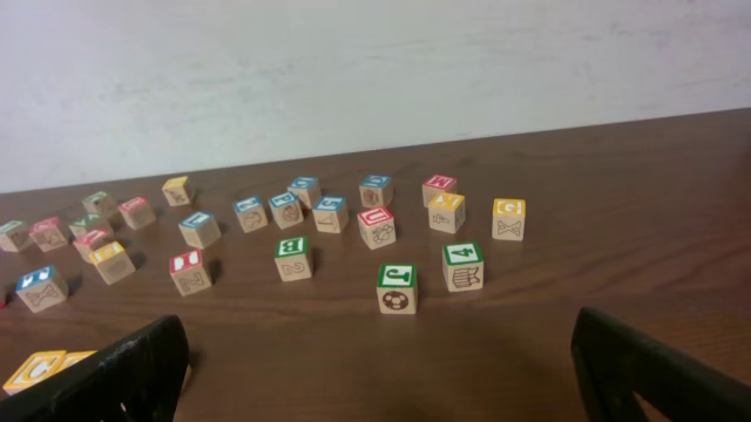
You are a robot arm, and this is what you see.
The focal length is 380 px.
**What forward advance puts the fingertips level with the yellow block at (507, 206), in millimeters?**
273 mm

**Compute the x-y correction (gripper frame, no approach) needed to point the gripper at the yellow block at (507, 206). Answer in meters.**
Right by 0.133 m, down by 0.083 m

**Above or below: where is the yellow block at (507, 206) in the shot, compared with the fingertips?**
Above

